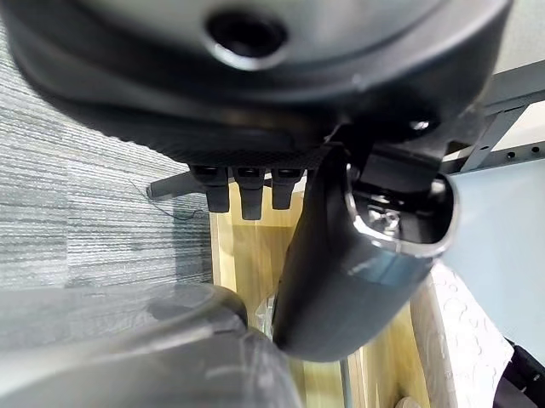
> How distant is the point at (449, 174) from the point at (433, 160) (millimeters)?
Best guess: 481 millimeters.
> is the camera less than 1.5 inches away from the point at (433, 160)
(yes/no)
No
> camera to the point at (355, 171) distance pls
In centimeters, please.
Its depth is about 6.6 centimeters.
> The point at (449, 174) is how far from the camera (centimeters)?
Around 46.0 centimeters.
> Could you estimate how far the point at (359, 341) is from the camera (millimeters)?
I'd say 83 millimeters.
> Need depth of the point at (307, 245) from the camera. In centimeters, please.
Close to 7.5 centimeters.
